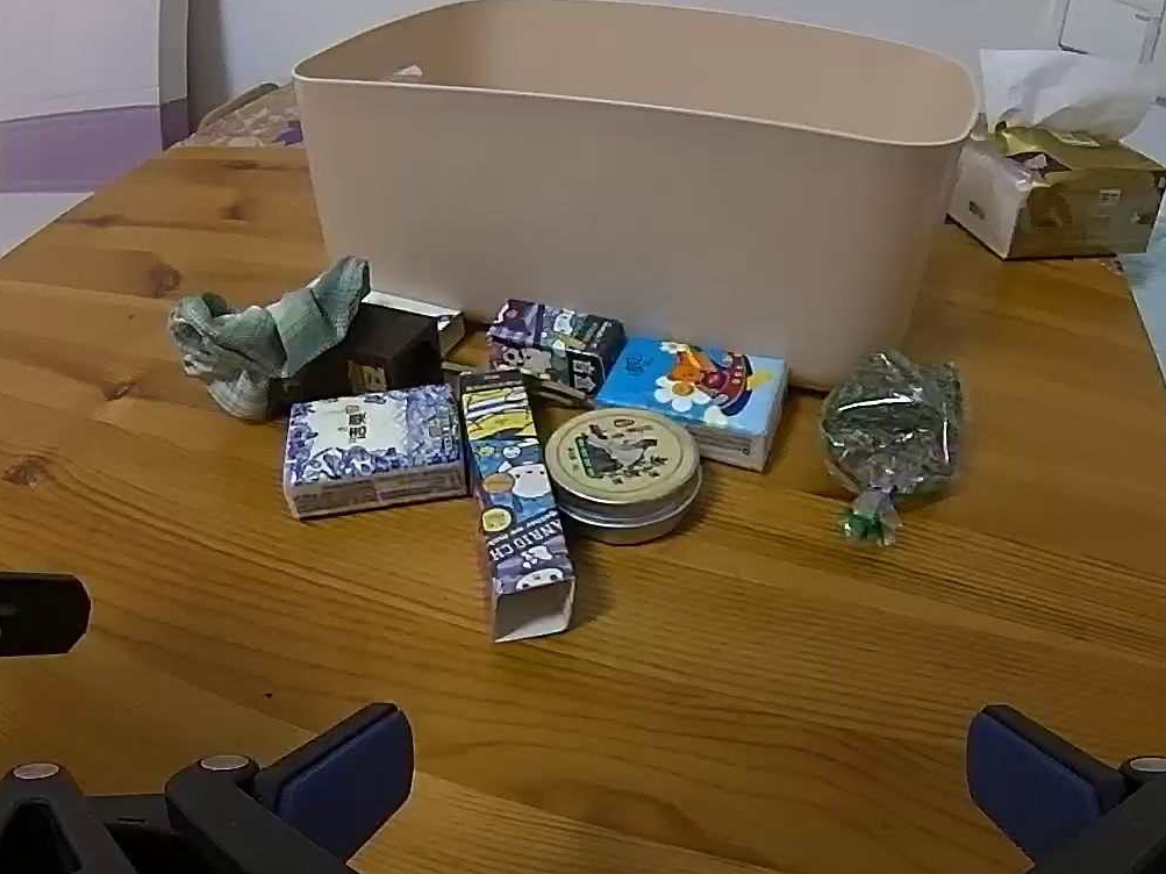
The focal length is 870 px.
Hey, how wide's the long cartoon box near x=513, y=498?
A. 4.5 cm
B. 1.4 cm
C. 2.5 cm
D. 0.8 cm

C

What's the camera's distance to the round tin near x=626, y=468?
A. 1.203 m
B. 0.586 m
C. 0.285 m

C

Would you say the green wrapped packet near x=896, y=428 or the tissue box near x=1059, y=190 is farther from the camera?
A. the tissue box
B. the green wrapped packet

A

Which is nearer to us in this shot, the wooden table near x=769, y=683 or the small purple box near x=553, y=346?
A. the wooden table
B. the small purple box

A

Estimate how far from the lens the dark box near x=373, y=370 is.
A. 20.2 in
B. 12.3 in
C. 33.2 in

B

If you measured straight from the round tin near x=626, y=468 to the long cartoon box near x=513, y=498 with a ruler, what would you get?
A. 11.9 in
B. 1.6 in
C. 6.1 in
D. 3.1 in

B

